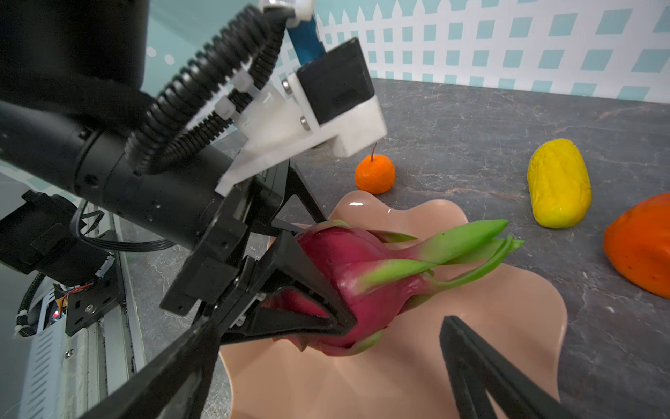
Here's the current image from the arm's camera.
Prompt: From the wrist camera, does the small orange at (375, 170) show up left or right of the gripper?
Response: right

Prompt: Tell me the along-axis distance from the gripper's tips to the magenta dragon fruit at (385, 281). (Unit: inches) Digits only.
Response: 2.0

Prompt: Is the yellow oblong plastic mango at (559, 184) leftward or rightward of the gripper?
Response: right

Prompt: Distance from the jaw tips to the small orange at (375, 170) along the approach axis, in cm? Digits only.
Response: 25.5

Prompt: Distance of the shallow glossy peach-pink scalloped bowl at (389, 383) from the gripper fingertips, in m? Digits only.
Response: 0.140

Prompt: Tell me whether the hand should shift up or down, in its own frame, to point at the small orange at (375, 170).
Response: down

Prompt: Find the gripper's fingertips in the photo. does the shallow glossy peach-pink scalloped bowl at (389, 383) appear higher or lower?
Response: lower

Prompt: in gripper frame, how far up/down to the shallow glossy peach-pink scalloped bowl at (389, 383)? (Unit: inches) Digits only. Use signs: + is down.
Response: 4.8

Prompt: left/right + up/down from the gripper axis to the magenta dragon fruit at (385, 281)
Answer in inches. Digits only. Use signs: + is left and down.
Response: [-1.5, 0.9]

